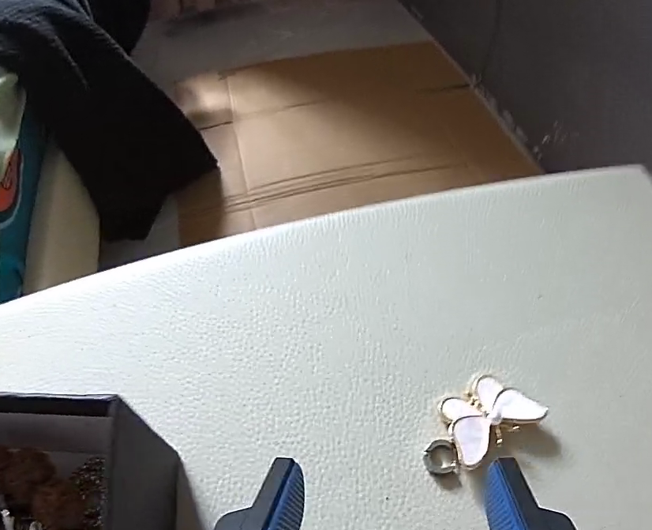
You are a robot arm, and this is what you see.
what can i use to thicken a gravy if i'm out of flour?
a cornstarch slurry
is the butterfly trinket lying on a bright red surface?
no, the surface is white
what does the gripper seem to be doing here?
it looks like it's about to pick up the butterfly trinket, maybe to put it in the box.
Next: the spot near (x=65, y=32) or the spot at pixel (x=121, y=327), which is closer to the camera?
the spot at pixel (x=121, y=327)
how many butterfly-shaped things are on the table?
just one
